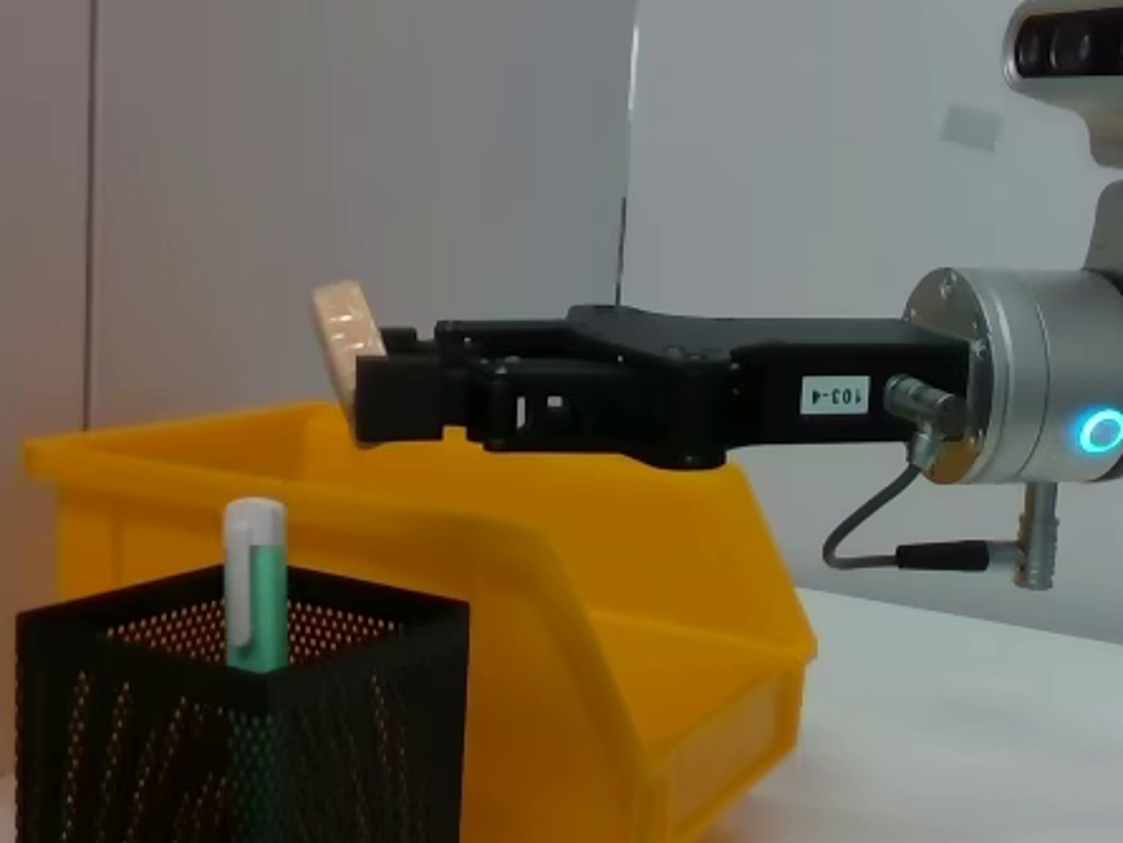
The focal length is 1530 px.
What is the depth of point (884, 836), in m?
0.531
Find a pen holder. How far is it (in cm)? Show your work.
Position in the image: (238, 839)
Edges: (18, 798), (460, 798)
Size in pixels = 460 - 18 = 442 px
Real size ≈ 9.7 cm
Depth = focal length * real size / size in pixels = 1530 * 9.7 / 442 = 33.6 cm
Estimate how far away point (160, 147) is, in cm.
55.3
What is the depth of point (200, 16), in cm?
56.3
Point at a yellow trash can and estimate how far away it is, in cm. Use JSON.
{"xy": [642, 639], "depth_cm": 54.3}
